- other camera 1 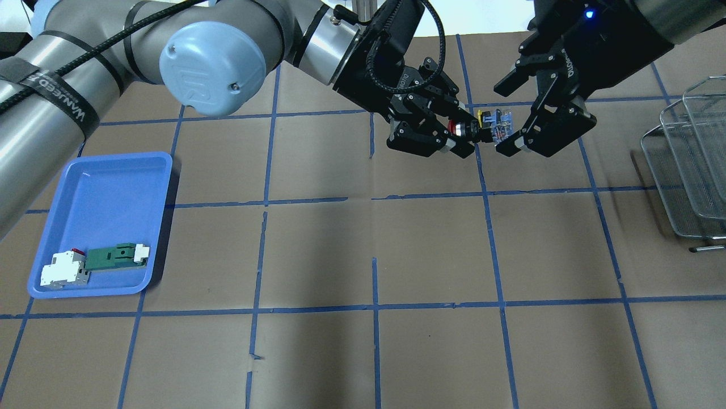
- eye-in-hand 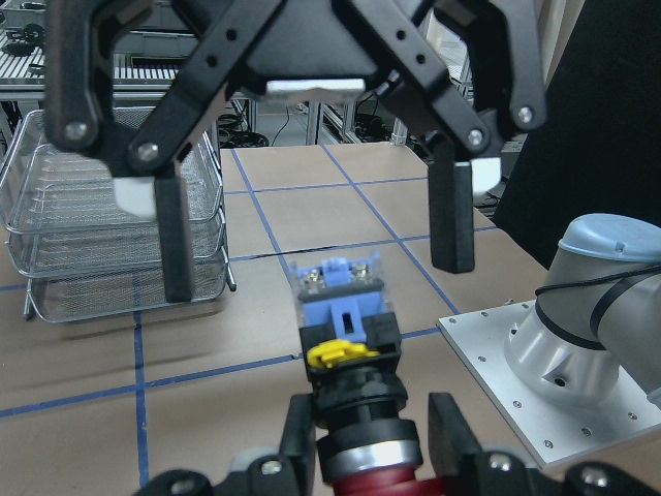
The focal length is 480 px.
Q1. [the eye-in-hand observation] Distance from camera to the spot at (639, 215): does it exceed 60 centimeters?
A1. Yes

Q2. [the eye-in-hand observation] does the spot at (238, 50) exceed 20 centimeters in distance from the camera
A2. No

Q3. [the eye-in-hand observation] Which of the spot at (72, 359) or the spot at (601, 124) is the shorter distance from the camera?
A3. The spot at (72, 359)

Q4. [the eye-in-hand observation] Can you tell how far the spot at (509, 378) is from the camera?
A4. Approximately 65.0 centimeters

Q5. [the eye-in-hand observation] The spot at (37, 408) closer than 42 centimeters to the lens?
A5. No

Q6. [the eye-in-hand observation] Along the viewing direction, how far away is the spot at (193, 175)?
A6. Approximately 77.2 centimeters

